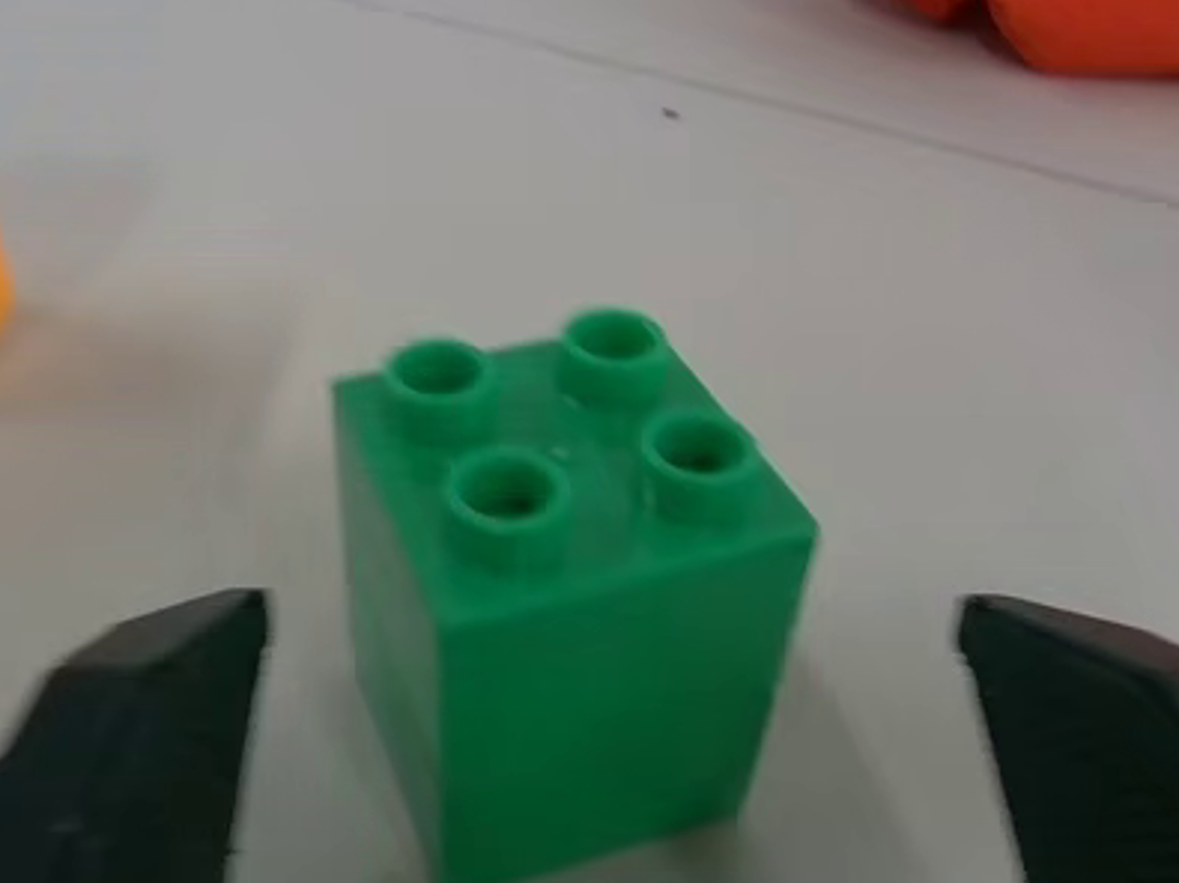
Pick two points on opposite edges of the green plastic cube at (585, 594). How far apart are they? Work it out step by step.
Real span ~ 4.9 cm
Opposite edges: (507, 348), (663, 836)
Span in pixels = sqrt((663 - 507)**2 + (836 - 348)**2) = 512 px
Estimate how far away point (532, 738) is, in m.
0.098
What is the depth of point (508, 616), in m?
0.088
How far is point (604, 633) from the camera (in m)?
0.093
